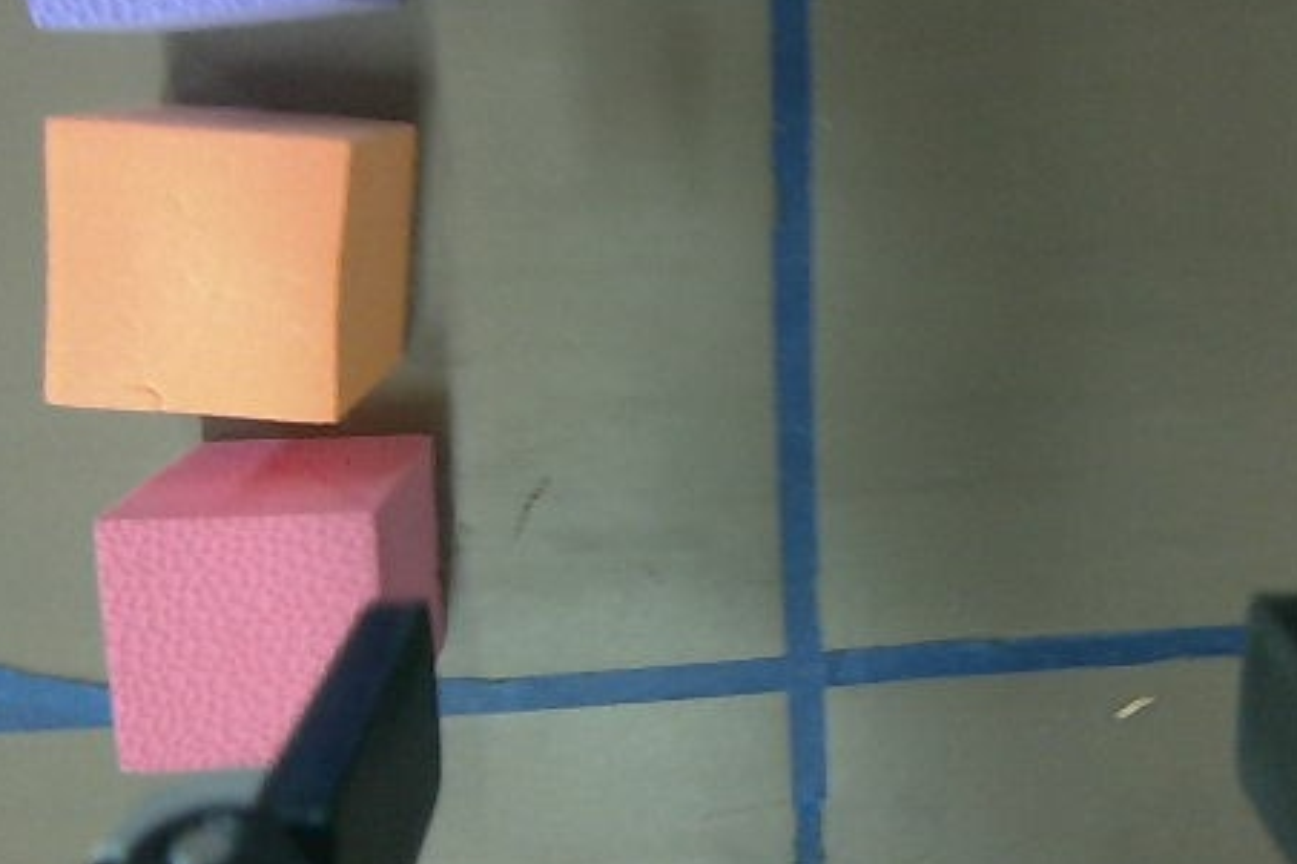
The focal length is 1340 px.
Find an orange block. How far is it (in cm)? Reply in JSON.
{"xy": [230, 245], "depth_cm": 26.9}
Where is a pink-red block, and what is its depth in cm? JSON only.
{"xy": [242, 561], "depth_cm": 29.0}
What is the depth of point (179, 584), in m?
0.290
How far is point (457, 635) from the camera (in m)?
0.356
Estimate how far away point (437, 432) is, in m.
0.344
